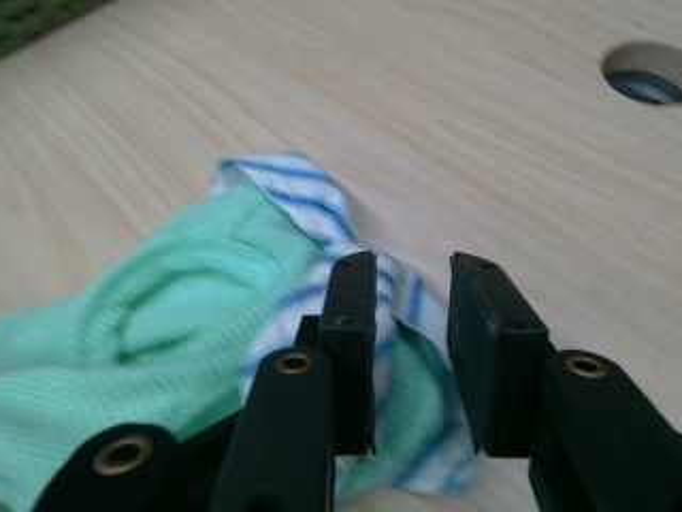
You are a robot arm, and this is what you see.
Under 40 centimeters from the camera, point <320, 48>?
Yes
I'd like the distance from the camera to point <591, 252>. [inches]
6.9 inches
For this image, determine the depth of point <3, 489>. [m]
0.133 meters
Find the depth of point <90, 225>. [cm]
21.3 centimeters
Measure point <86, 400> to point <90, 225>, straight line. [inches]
4.1 inches
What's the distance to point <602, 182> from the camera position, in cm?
19.0 centimeters
